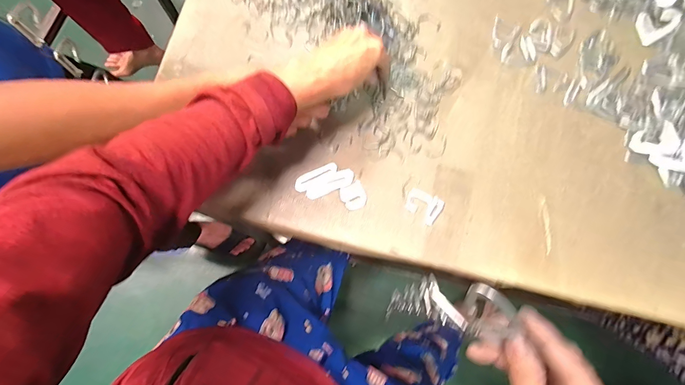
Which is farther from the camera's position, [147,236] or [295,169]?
[295,169]

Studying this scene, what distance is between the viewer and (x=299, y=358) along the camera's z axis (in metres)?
0.42

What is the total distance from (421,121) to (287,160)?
0.18 m

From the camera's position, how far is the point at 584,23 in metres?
0.48

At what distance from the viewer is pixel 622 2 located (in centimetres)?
48.7

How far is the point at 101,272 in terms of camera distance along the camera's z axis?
0.748ft

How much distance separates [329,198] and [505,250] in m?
0.22

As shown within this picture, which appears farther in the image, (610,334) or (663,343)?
(610,334)

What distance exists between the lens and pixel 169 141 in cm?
28.4

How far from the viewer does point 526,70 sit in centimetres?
46.8

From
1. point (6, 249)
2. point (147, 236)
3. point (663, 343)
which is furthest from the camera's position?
point (663, 343)

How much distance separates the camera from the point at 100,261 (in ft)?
0.73

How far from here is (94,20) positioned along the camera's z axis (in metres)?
1.01

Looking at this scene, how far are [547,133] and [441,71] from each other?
157mm

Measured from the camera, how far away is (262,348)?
1.322 ft

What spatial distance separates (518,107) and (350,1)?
0.845 ft

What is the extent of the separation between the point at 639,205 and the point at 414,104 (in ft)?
0.98

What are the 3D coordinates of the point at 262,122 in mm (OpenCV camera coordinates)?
(-76, -66, 331)

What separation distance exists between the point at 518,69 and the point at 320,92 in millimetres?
280

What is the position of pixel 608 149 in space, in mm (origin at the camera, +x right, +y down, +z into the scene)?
(334, -54, 441)

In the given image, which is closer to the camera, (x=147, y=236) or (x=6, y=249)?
(x=6, y=249)

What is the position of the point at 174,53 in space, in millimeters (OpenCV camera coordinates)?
(-232, -193, 486)

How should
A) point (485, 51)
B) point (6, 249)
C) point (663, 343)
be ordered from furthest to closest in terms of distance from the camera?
point (663, 343) > point (485, 51) > point (6, 249)
